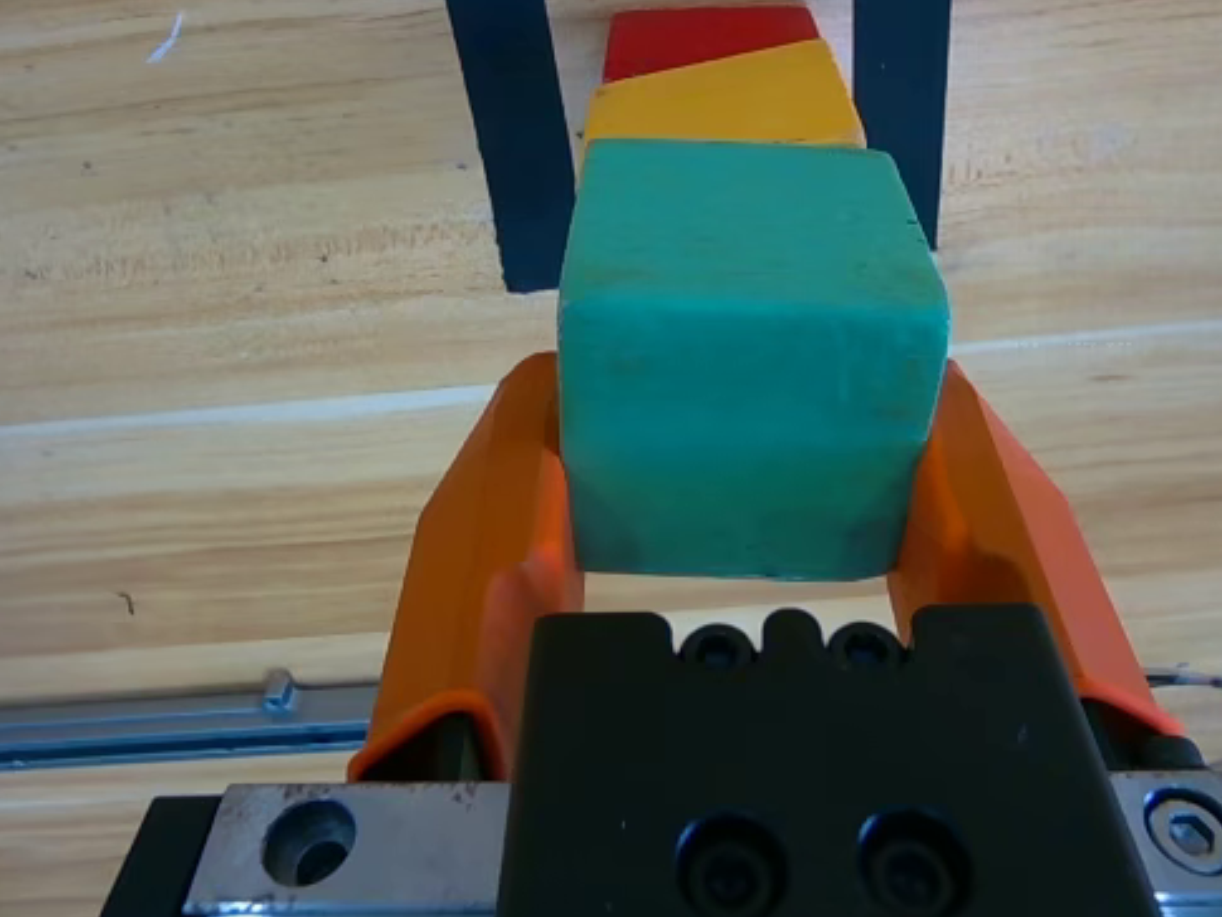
Determine the physical width of the green cube.
About 1.5 inches

Which one's further back, the tape or the green cube?
The tape

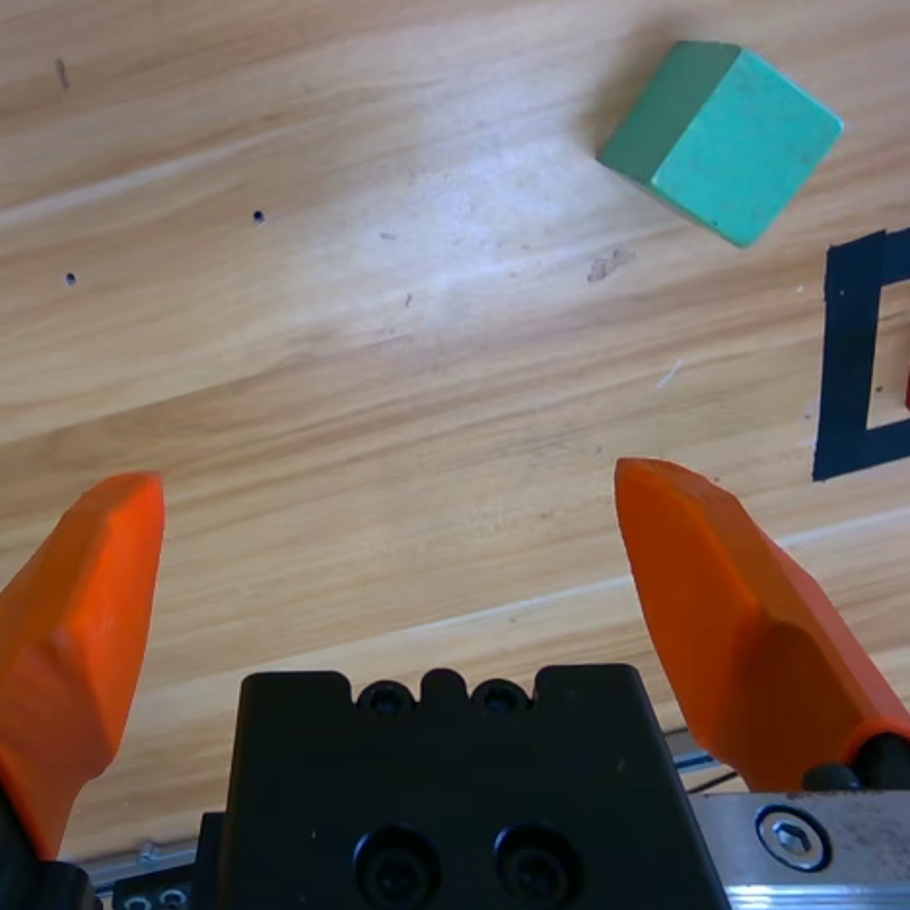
Determine the physical width of the teal-green cube.
About 2.2 inches

